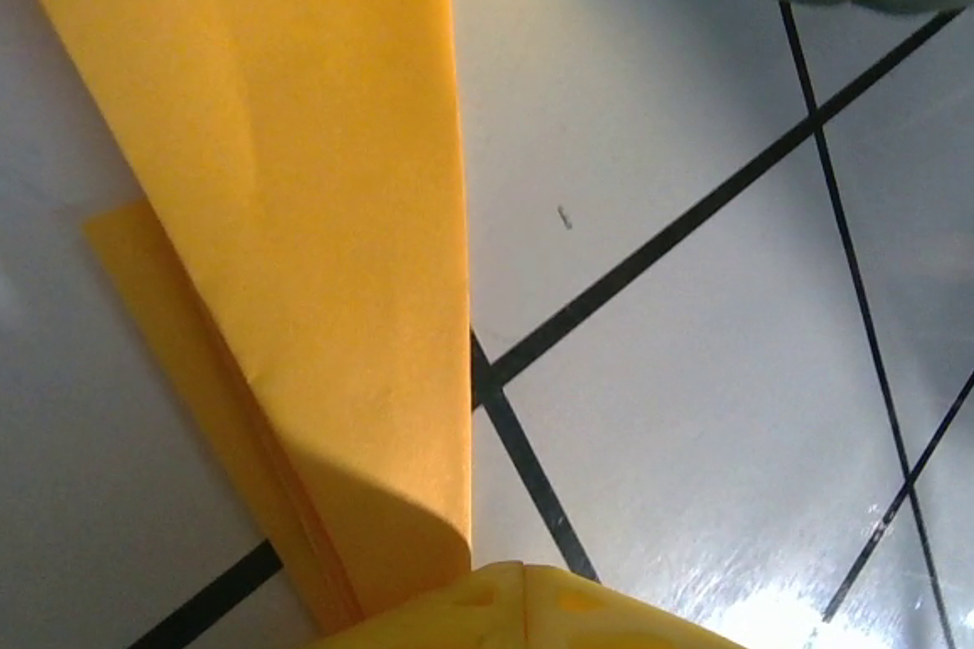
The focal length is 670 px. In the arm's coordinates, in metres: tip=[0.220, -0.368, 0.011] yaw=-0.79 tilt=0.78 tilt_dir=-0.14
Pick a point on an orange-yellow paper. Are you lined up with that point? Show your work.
Orange-yellow paper: pixel (276, 94)
Spot straight below the gripper: (504, 594)
Gap right in the picture ≈ -0.035 m
Gap up in the picture ≈ 0.063 m
Picture right, in the arm's axes = (cos(yaw), sin(yaw)) = (cos(-0.79), sin(-0.79)) = (0.704, -0.710)
Picture up, in the arm's axes = (-sin(yaw), cos(yaw)) = (0.710, 0.704)
Move = gap right × picture right + gap up × picture up = -0.035 × (0.704, -0.710) + 0.063 × (0.710, 0.704) = (0.020, 0.069) m
New position = tip + move = (0.220, -0.368) + (0.020, 0.069) = (0.240, -0.299) m
Length of the move = √(0.020² + 0.069²) = 0.072 m
Lined up (within 0.02 m)? 0.072 ≥ 0.02, so no
